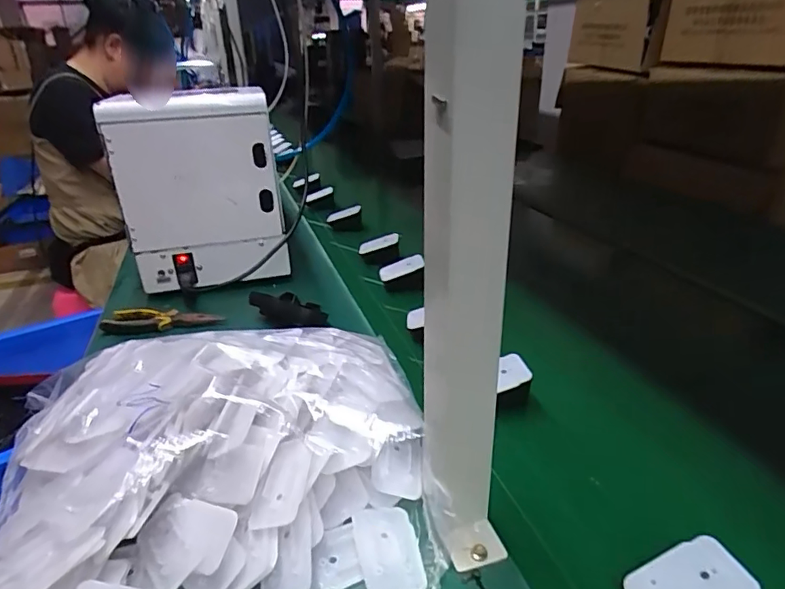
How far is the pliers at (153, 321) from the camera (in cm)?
70.0
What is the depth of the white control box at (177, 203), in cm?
75.6
